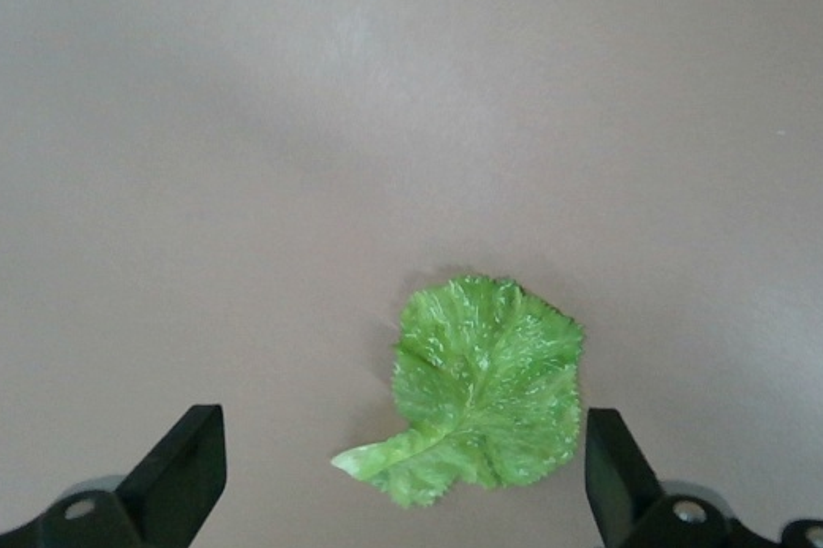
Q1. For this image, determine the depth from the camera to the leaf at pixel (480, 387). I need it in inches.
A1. 14 inches

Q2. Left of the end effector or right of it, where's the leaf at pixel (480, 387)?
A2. right

